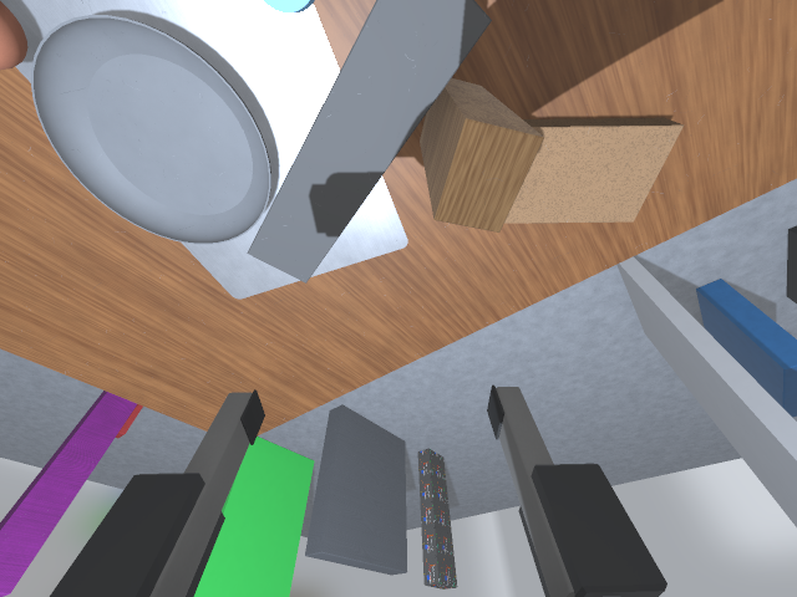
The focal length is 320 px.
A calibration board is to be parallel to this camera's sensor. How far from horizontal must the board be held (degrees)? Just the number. 41
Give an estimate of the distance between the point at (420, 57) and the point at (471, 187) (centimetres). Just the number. 7.8
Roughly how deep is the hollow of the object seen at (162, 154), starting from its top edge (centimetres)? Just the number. 2.4
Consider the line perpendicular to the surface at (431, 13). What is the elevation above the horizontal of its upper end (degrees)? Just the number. 90
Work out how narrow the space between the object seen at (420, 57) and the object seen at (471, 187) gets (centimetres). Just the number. 0.9
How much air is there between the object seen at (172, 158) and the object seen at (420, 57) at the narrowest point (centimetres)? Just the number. 1.0
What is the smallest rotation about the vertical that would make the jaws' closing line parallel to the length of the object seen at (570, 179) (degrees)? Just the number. 0
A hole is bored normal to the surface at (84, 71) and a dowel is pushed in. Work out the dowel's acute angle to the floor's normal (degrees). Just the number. 28
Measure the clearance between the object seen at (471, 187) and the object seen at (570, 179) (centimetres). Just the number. 1.1
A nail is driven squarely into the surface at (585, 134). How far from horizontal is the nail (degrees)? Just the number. 90
